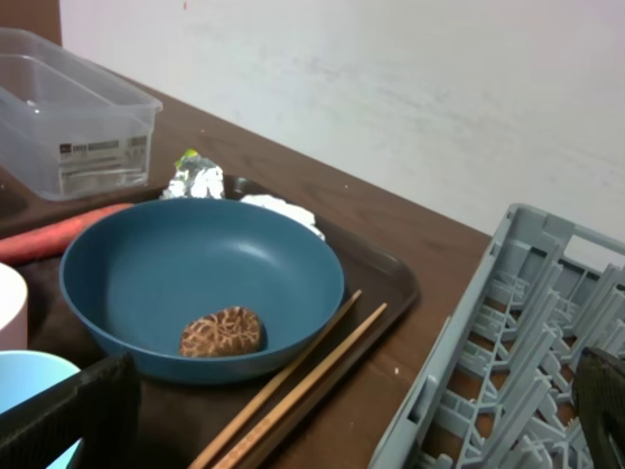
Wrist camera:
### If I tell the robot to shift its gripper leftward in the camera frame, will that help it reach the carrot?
Yes.

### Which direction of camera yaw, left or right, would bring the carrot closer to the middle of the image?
Left.

